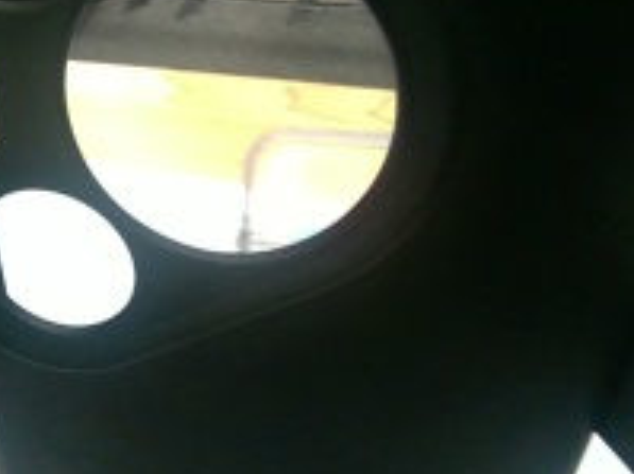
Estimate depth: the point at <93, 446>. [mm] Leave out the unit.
85
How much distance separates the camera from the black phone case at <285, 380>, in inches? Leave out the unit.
3.2
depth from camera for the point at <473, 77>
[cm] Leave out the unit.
6.8
